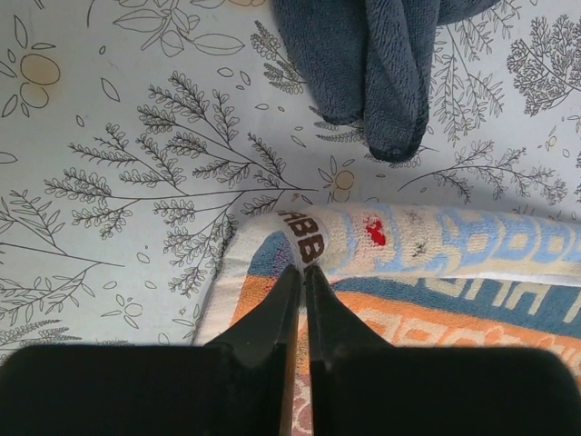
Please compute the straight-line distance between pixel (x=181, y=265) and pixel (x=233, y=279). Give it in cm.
2.7 centimetres
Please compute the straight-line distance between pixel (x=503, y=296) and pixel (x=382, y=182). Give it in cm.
14.2 centimetres
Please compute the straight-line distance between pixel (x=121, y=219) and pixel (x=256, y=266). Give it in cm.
6.6 centimetres
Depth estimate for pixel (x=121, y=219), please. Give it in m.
0.181 metres
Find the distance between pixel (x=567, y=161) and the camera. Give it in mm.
245 millimetres
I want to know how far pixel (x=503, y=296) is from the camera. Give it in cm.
27.3 centimetres
